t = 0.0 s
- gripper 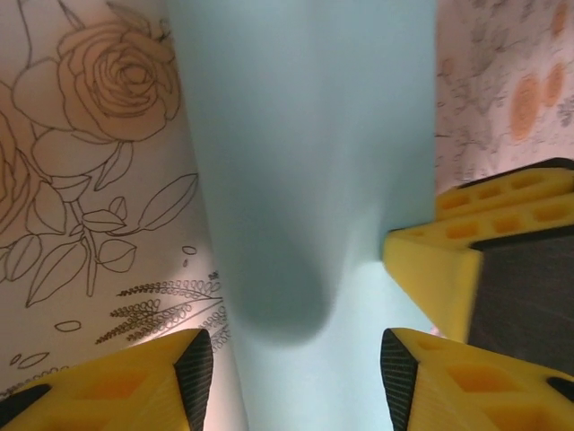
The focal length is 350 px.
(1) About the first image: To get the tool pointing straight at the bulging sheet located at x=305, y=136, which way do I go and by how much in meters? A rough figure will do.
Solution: 0.00 to the right, 0.05 up
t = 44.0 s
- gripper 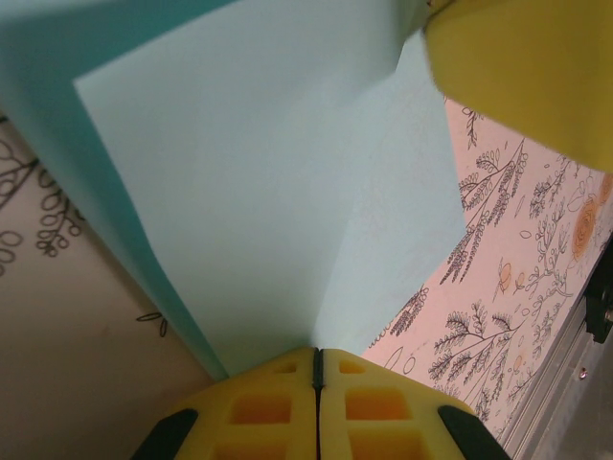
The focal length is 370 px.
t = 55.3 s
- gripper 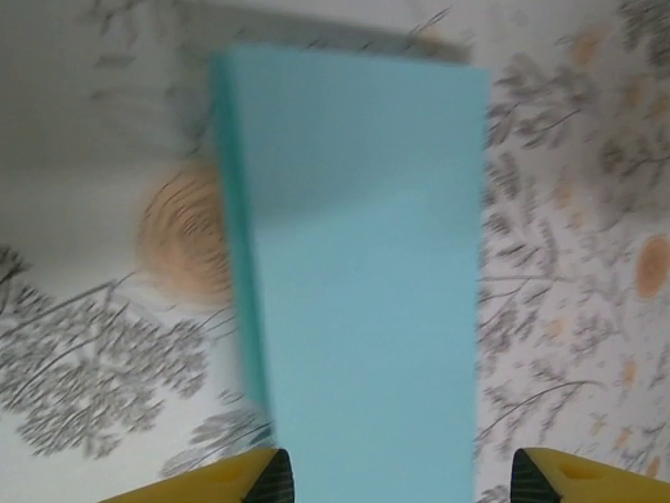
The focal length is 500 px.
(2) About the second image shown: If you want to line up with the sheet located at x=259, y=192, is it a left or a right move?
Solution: left
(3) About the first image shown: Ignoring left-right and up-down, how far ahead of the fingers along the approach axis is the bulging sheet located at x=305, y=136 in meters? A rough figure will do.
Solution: 0.03
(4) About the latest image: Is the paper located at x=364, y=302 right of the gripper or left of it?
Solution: left
